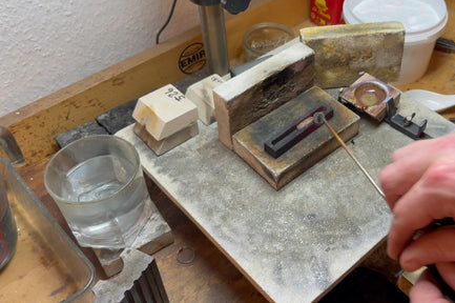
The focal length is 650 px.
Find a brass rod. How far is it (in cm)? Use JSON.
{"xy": [351, 155], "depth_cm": 63.4}
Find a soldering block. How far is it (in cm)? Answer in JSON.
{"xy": [302, 147], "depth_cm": 64.7}
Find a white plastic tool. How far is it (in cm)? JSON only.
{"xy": [447, 99], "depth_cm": 80.3}
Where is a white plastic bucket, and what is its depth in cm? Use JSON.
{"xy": [405, 11], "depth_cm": 86.0}
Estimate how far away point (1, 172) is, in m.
0.644
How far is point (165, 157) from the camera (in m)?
0.665
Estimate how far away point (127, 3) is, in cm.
76.6
